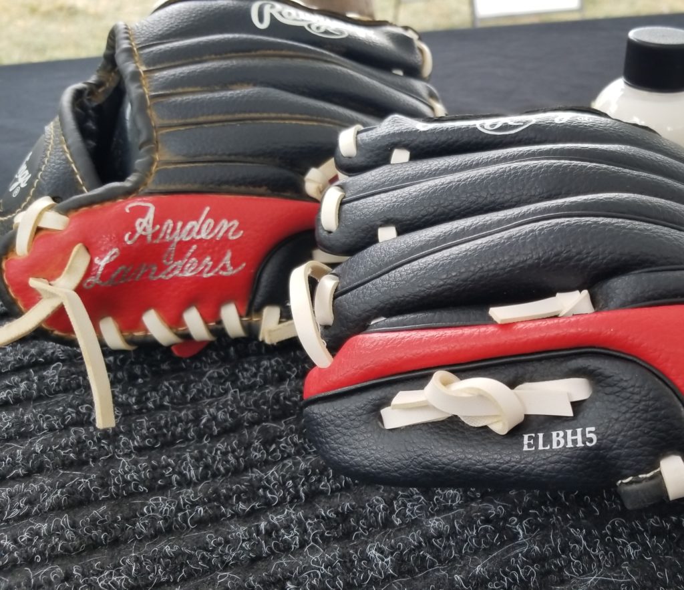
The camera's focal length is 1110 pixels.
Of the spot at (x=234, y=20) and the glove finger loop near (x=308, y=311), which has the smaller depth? glove finger loop near (x=308, y=311)
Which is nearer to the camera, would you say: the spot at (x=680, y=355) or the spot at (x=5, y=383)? spot at (x=680, y=355)
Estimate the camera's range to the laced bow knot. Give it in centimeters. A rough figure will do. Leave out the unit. 37
